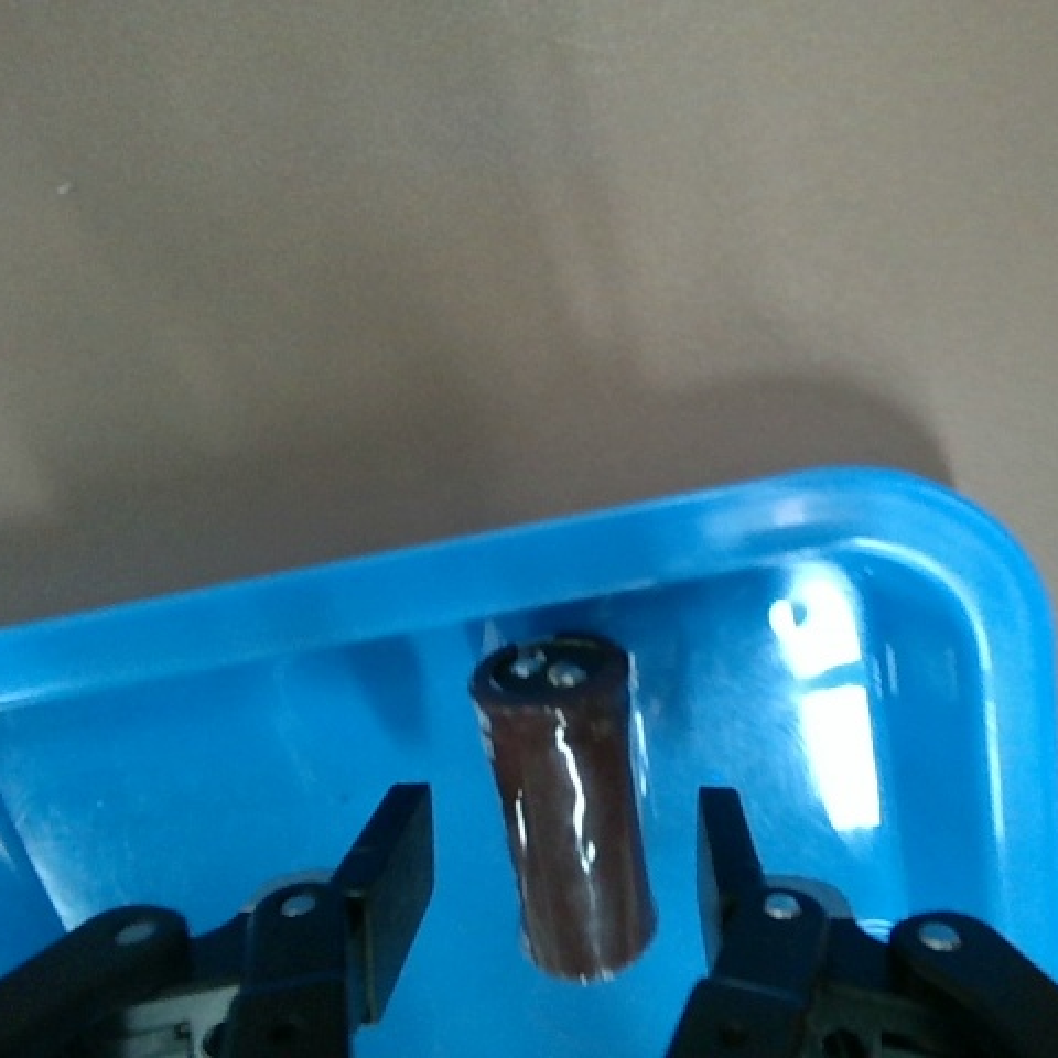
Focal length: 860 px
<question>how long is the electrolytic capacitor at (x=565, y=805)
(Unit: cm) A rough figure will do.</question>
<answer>6</answer>
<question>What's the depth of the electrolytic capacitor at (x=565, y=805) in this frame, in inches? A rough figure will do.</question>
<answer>6</answer>
